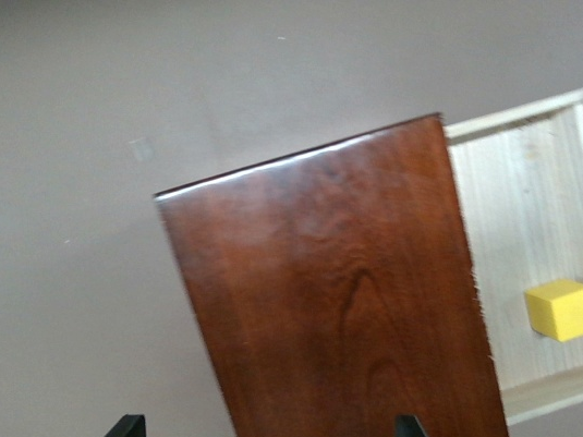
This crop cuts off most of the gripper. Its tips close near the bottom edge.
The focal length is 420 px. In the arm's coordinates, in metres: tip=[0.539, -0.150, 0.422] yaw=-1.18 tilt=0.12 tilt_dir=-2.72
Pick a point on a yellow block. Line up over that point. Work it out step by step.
Yellow block: pixel (563, 311)
Spot straight below the gripper: (285, 286)
Gap right in the image ~ 0.293 m
Gap up in the image ~ -0.047 m
Image right, in the arm's axes = (cos(yaw), sin(yaw)) = (cos(-1.18), sin(-1.18)) = (0.381, -0.925)
Image up, in the arm's axes = (-sin(yaw), cos(yaw)) = (0.925, 0.381)
Move = gap right * image right + gap up * image up = 0.293 * (0.381, -0.925) + (-0.047) * (0.925, 0.381) = (0.068, -0.289) m
Target = tip + move = (0.539, -0.150) + (0.068, -0.289) = (0.607, -0.439) m
Distance to move = sqrt(0.068**2 + (-0.289)**2) = 0.297 m
Lined up before moving (within 0.02 m)? 0.297 >= 0.02, so no
